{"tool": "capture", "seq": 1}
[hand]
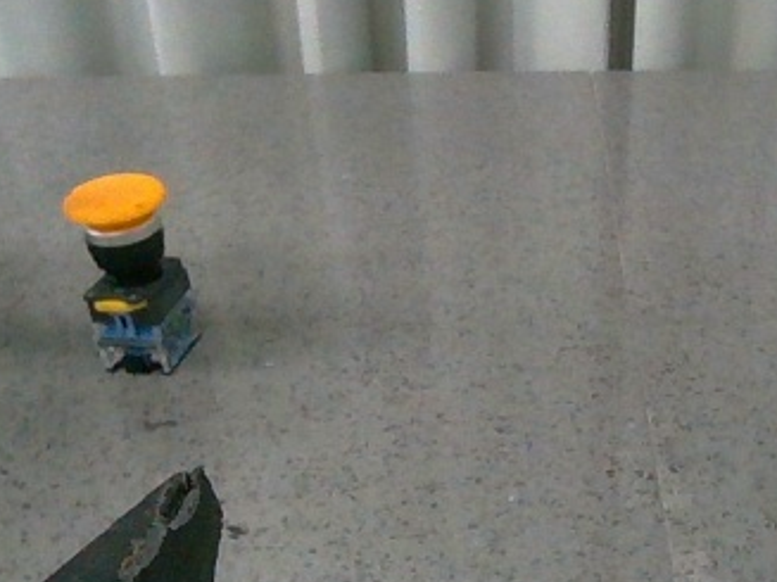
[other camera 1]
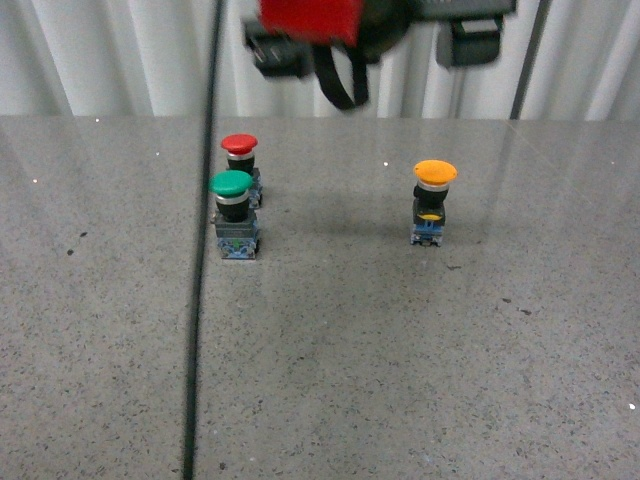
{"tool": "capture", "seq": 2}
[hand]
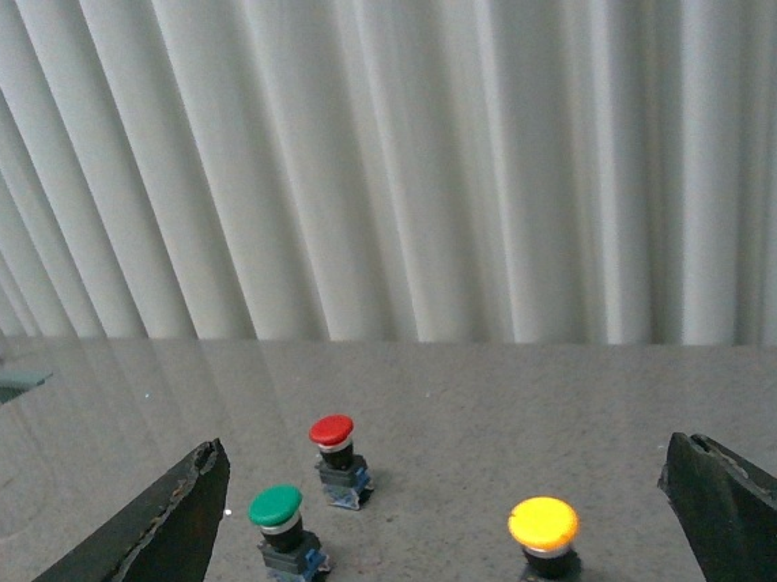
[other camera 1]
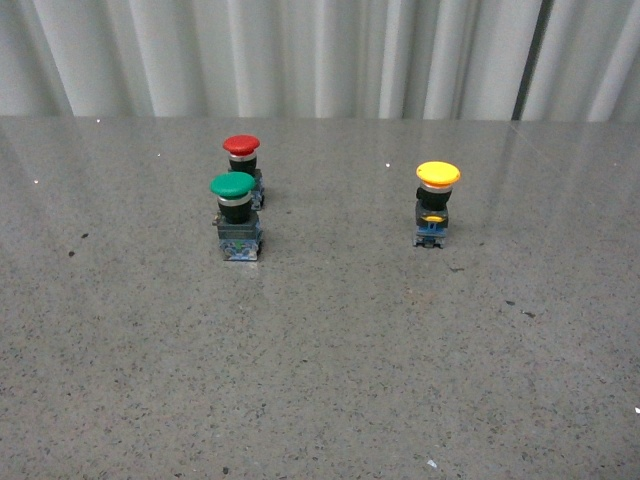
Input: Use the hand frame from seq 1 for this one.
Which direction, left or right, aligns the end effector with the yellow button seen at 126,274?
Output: My answer: left.
